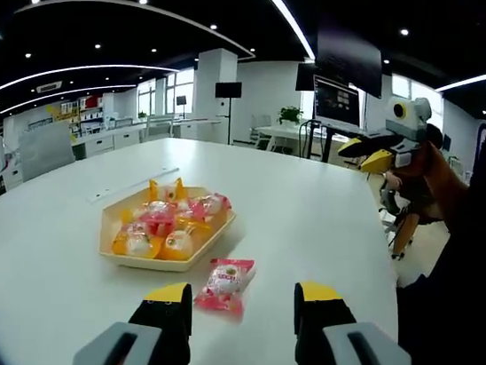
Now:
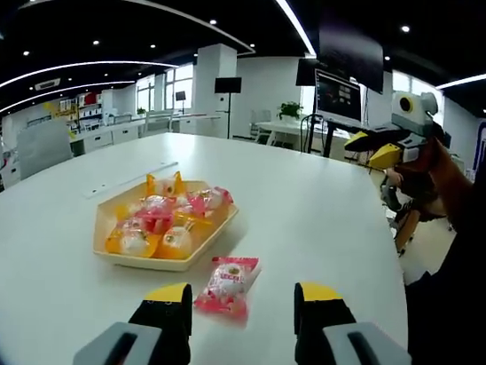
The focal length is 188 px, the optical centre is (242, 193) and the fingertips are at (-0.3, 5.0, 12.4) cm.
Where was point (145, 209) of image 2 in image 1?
[148, 213]
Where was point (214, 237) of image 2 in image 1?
[213, 240]
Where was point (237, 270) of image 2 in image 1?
[234, 271]
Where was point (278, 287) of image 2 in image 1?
[273, 287]
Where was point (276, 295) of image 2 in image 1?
[271, 294]
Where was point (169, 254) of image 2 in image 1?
[171, 255]
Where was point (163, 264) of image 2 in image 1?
[166, 264]
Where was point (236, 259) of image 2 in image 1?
[234, 260]
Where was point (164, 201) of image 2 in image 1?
[166, 206]
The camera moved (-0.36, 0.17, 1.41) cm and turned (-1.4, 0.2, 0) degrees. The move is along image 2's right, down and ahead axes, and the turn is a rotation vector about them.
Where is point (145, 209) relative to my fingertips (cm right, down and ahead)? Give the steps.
Match in image 1: (148, 213)
Lens distortion: too large to triangulate
Depth: about 21.2 cm
Right of the camera: about -12.2 cm
Down from the camera: about 1.9 cm
Offset = (right, down, depth) - fingertips = (-12.2, 1.9, 21.2) - (-0.3, 5.0, 12.4) = (-11.9, -3.1, 8.8) cm
Is that point where the fingertips would close? no
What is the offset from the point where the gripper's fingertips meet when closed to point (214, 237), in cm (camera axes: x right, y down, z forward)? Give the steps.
Match in image 1: (213, 240)
Lens distortion: small
With the camera's turn undone = (213, 240) rotated by (1.4, -0.2, 0) degrees = (212, 235)
Parallax in x = 212 - 214 = -2 px, too small to triangulate
Depth: about 20.9 cm
Right of the camera = (x - centre x) * depth / focal length = (214 - 242) * 20.9 / 188 = -3.1 cm
Down from the camera = (y - centre y) * depth / focal length = (237 - 193) * 20.9 / 188 = 4.9 cm
Offset = (right, down, depth) - fingertips = (-3.1, 4.9, 20.9) - (-0.3, 5.0, 12.4) = (-2.8, -0.1, 8.5) cm
Is that point where the fingertips would close? no
